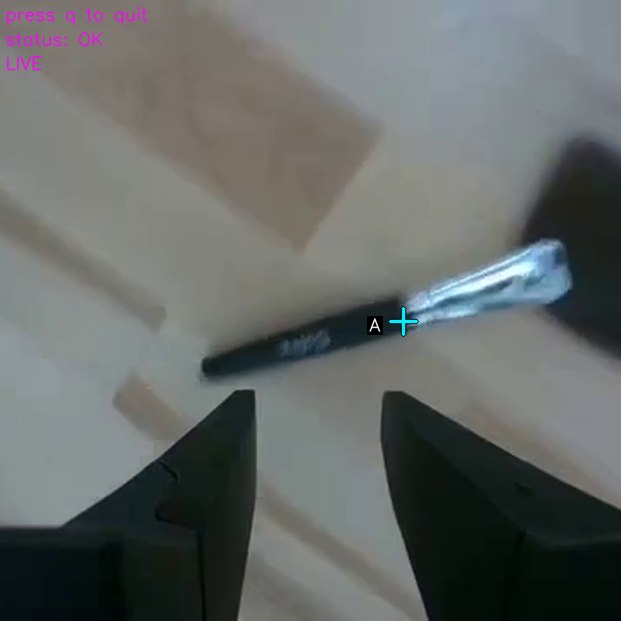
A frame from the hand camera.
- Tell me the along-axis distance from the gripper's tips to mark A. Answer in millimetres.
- about 61mm
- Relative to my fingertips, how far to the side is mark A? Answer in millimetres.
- right 30mm
